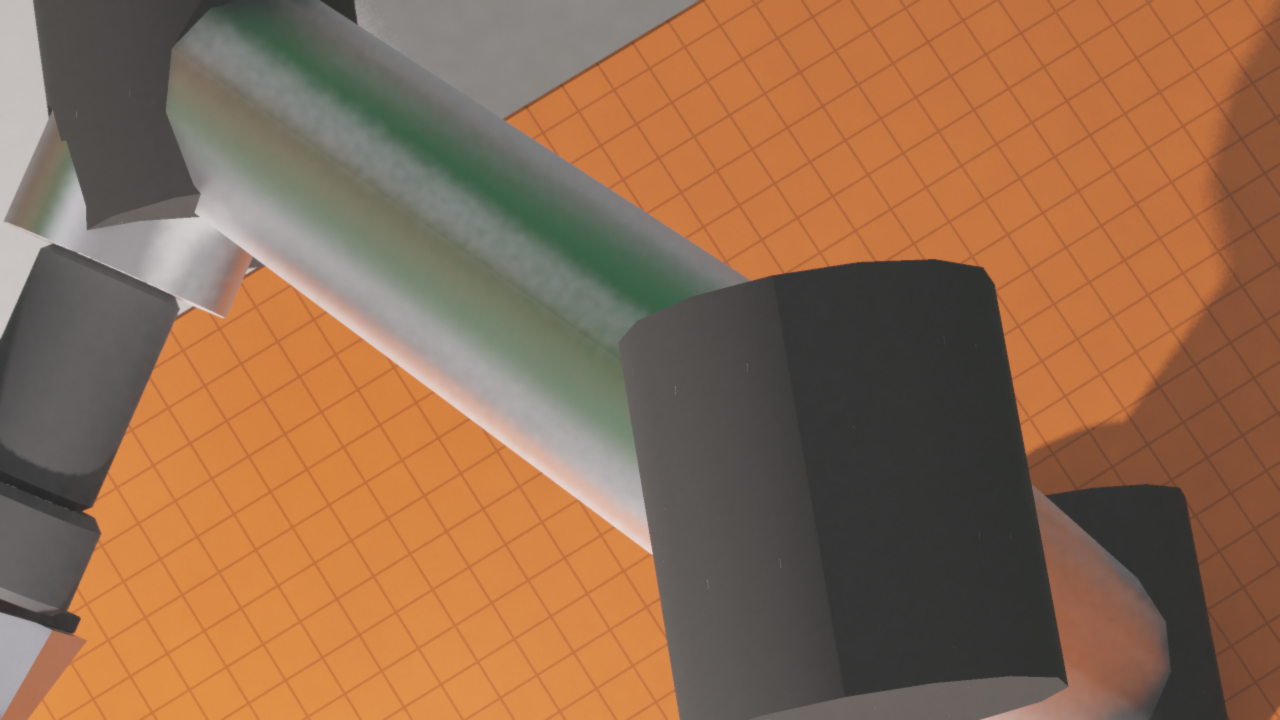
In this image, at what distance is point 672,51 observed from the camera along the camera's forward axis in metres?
1.671

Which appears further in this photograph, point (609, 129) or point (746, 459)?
point (609, 129)

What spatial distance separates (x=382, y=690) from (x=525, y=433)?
1.584 feet

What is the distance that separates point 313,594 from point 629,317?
0.525 metres

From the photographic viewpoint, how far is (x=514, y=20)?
2.477m

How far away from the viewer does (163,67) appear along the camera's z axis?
1.283m

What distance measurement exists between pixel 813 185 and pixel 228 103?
443mm

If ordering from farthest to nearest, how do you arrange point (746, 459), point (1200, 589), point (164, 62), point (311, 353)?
1. point (311, 353)
2. point (1200, 589)
3. point (164, 62)
4. point (746, 459)

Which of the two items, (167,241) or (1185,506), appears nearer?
(167,241)

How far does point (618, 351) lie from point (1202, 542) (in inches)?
22.05

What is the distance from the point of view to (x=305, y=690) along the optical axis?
1.616 metres

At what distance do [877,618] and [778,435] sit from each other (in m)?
0.053

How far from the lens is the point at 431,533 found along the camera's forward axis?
162.9cm

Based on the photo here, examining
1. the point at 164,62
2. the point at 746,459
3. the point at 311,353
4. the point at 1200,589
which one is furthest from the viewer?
the point at 311,353

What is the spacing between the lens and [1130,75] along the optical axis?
166.8 cm

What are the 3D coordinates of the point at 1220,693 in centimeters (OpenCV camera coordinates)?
(20.2, 11.6, 146.6)

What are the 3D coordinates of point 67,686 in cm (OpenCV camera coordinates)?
(-22.0, 12.6, 161.7)

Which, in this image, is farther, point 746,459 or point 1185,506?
point 1185,506

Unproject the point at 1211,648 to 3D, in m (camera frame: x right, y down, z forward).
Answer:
(0.200, 0.101, 1.467)

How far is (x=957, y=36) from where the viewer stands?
1.672m

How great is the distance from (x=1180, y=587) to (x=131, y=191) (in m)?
0.406

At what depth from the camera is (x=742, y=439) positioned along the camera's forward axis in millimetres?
1062

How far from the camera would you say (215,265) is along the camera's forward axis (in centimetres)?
131.0
